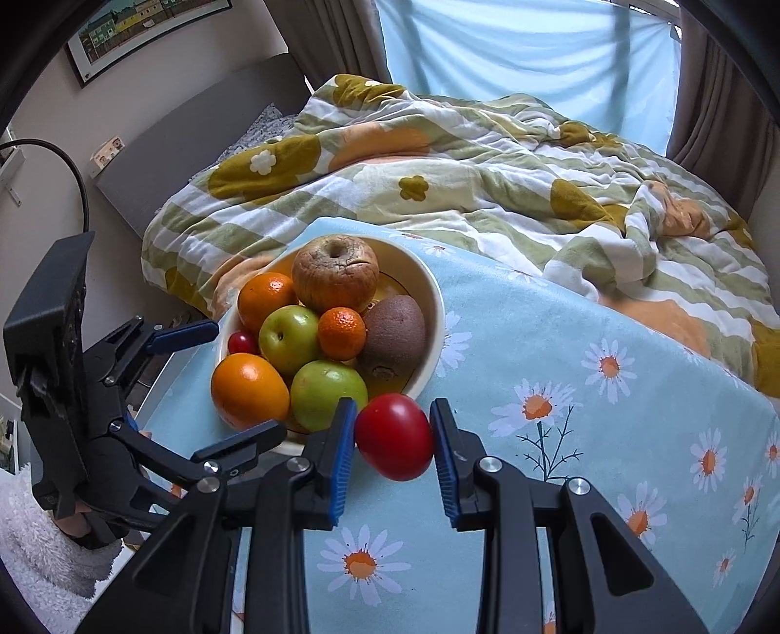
Input: For someone standing in front of the camera and facing it, is the light blue daisy cloth at [564, 388] to their left or right?
Output: Left.
Input: Tearing strips off a print of this image starting at its top, which of the green apple at [318, 388] or the brown apple at [337, 269] is torn away first?
Output: The brown apple.
